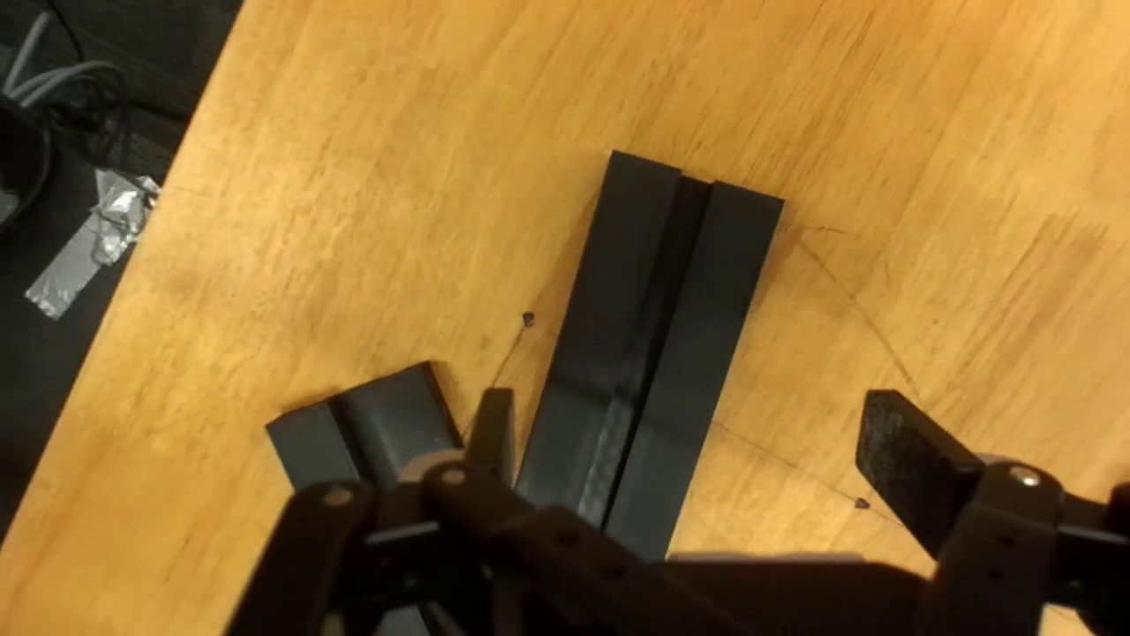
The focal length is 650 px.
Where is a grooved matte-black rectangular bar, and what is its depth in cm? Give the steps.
Position in the image: (743, 213)
Edge pixels: (658, 362), (723, 383)
Apparent size = sqrt((723 - 658)**2 + (383 - 362)**2) = 68 px
Actual size ~ 2.5 cm
Depth = focal length * actual size / apparent size = 650 * 2.5 / 68 = 23.9 cm
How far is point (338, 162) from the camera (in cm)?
24.2
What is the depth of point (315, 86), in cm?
23.8
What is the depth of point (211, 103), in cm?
23.9
